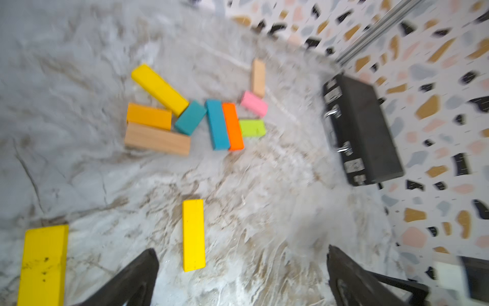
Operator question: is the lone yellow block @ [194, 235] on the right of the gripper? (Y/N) N
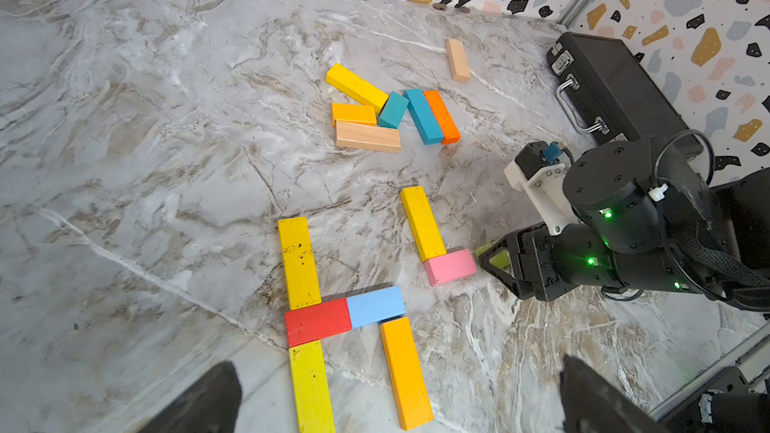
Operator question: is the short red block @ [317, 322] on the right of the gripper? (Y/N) N
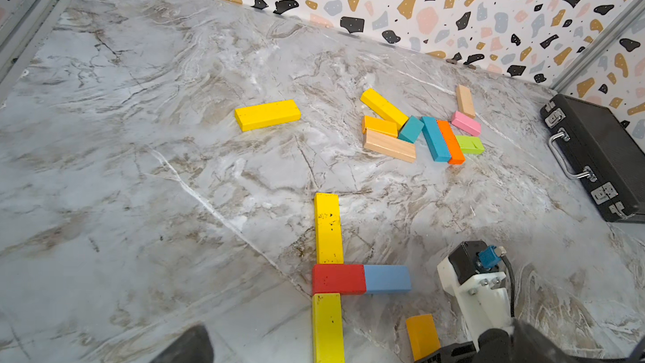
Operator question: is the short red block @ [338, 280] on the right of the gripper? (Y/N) N
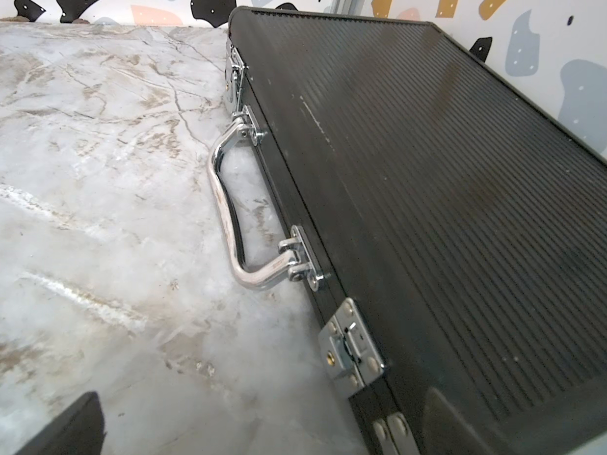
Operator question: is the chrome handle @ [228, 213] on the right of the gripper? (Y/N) N
